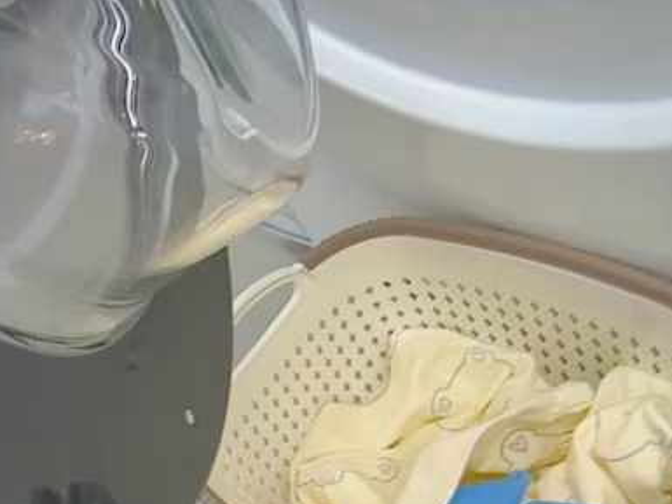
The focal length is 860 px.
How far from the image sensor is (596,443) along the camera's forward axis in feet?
1.78

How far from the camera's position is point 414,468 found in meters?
0.60

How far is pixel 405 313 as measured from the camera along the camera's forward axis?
62.8 centimetres

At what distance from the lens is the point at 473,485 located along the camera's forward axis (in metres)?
0.52

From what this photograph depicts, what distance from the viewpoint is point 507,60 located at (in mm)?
474

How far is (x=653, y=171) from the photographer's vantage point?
458mm

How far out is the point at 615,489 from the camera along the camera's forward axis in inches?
20.10
